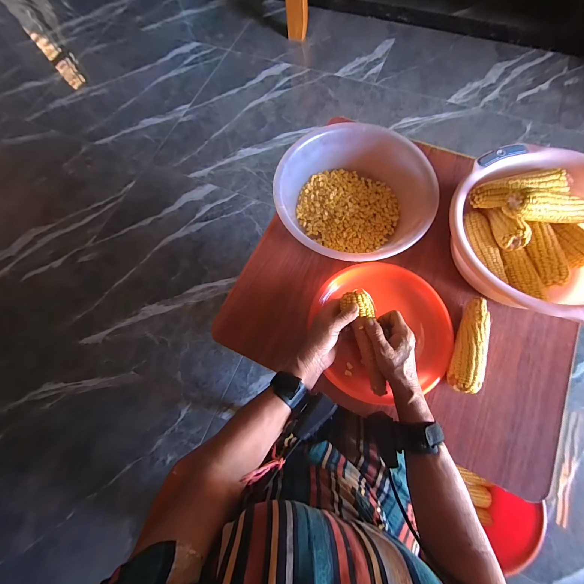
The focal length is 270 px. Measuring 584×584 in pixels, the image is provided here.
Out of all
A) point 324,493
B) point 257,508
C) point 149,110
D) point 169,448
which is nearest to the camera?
point 257,508

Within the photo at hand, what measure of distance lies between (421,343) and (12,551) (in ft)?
4.290

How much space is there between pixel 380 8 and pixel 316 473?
213.4 cm

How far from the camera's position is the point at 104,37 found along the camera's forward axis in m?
1.378

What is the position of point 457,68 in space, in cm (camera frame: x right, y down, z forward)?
(80.8, -109.0, 132.1)

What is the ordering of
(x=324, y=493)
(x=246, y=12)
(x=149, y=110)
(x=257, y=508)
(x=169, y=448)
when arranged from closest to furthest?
1. (x=257, y=508)
2. (x=324, y=493)
3. (x=169, y=448)
4. (x=149, y=110)
5. (x=246, y=12)

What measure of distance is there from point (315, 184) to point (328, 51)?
1.213m

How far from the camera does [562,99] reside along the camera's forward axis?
1.259 metres

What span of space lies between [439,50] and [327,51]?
1.869ft

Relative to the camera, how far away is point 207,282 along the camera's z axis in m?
1.017

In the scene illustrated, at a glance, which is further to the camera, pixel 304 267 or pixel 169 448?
pixel 169 448

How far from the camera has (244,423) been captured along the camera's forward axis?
36.9 centimetres

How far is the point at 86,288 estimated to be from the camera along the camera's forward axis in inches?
39.43

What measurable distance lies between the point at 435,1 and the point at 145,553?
226.5 centimetres

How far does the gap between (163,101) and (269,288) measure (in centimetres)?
127.6

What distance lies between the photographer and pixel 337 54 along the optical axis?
1.331 m

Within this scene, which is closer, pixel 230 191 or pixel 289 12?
pixel 230 191

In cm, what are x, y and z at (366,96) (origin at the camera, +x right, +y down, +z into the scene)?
(34.8, -91.8, 127.3)

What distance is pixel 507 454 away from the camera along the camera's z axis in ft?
1.375

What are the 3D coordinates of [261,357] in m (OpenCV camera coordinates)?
(-0.055, 0.117, 0.485)

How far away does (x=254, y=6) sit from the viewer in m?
1.449

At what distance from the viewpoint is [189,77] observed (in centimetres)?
132.9
